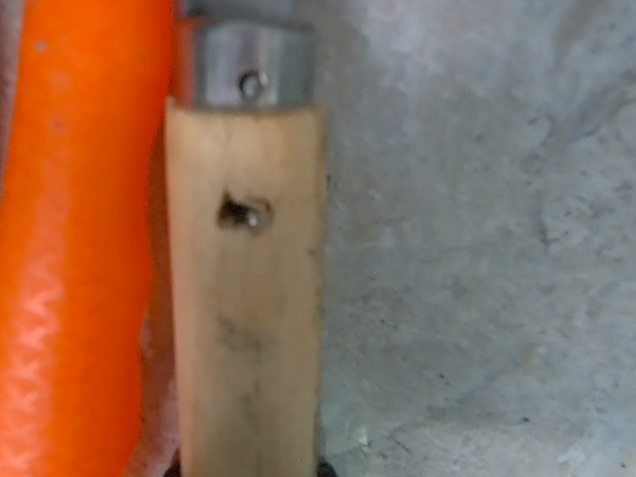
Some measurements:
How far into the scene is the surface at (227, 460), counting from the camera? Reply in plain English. In camera coordinates, the surface at (227, 460) has a depth of 6.1 centimeters.
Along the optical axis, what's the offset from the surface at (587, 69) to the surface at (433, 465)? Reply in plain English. The range offset of the surface at (433, 465) beyond the surface at (587, 69) is 2.7 centimeters.
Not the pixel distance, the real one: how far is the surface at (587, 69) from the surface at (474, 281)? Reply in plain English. distance from the surface at (587, 69) to the surface at (474, 281) is roughly 3.4 centimeters
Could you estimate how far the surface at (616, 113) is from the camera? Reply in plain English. From the lens, the surface at (616, 113) is about 7.7 centimeters away.
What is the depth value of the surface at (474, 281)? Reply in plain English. The distance from the camera to the surface at (474, 281) comes out to 8.5 centimeters.
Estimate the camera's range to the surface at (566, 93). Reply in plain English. The distance between the lens and the surface at (566, 93) is 7.5 centimeters.
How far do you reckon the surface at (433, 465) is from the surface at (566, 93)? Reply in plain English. Going straight from the surface at (433, 465) to the surface at (566, 93) covers 7.1 centimeters.
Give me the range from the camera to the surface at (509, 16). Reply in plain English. The surface at (509, 16) lies at roughly 6.9 centimeters from the camera.
